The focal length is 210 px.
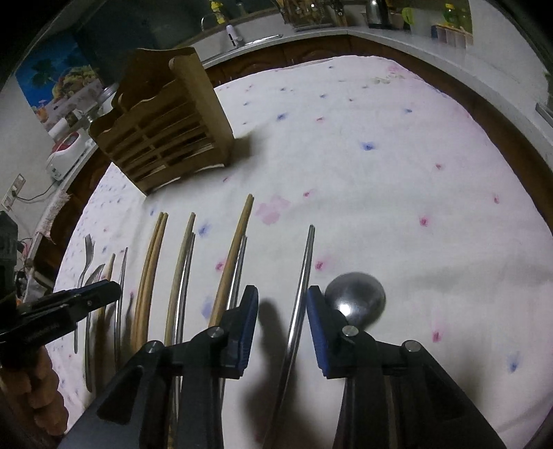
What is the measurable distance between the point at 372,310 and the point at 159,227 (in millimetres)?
213

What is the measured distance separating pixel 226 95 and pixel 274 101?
0.160 metres

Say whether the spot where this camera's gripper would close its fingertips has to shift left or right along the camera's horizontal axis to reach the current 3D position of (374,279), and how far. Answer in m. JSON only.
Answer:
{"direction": "right", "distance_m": 0.055}

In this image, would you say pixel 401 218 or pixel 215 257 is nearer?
pixel 401 218

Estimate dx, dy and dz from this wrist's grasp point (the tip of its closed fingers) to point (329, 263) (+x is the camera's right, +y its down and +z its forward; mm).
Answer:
(30, -19, 5)

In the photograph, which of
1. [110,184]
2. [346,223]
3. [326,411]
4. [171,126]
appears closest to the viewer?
[326,411]

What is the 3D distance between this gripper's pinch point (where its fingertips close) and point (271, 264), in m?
0.025

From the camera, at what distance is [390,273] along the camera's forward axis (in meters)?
0.118

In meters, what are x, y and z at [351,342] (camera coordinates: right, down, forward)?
(0.027, 0.040, 0.070)

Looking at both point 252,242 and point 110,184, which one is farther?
point 110,184

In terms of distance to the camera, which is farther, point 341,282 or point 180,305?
point 180,305

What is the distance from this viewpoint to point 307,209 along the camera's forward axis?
16.1cm

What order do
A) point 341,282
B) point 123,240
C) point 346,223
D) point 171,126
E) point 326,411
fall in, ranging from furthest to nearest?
point 123,240, point 171,126, point 346,223, point 341,282, point 326,411

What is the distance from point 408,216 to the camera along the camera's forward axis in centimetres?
13.3

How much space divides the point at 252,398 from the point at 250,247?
0.349ft

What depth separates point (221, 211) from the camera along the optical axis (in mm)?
188

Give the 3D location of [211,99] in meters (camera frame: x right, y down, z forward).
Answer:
(-0.078, -0.154, 0.195)

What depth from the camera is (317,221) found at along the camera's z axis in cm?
15.3

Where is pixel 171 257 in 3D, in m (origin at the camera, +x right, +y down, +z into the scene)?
(-0.100, 0.019, 0.177)

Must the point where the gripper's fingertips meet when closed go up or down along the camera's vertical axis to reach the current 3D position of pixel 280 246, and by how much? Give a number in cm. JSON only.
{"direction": "up", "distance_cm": 2.9}

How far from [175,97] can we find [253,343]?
21.7 cm

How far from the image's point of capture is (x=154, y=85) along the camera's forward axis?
174 millimetres

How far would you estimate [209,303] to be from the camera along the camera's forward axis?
5.62 inches

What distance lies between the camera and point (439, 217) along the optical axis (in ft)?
0.405

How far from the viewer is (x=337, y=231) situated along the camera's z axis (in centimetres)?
14.4

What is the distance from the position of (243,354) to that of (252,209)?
0.418 ft

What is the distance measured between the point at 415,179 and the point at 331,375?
6.26 inches
